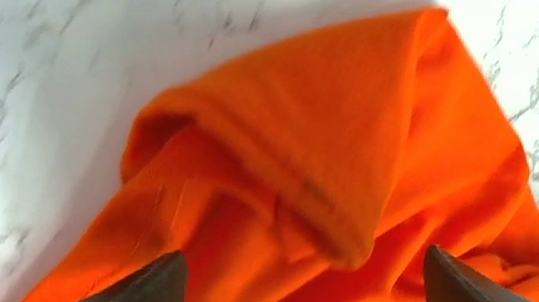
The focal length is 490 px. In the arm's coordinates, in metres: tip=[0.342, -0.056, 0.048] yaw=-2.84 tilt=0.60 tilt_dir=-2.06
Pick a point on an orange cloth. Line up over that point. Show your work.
Orange cloth: pixel (305, 171)
Where the gripper would land: (287, 244)
Error right in the image ≈ 0.002 m
Error up in the image ≈ 0.029 m
Image right, in the arm's axes = (cos(yaw), sin(yaw)) = (cos(-2.84), sin(-2.84)) = (-0.955, -0.297)
Image up, in the arm's axes = (-sin(yaw), cos(yaw)) = (0.297, -0.955)
Move = error right · image right + error up · image up = 0.002 · (-0.955, -0.297) + 0.029 · (0.297, -0.955) = (0.007, -0.028) m
Goal = tip + move = (0.342, -0.056) + (0.007, -0.028) = (0.349, -0.084) m
Distance to move = √(0.007² + (-0.028)²) = 0.029 m
Lined up already (within 0.02 m)? 0.029 ≥ 0.02, so no
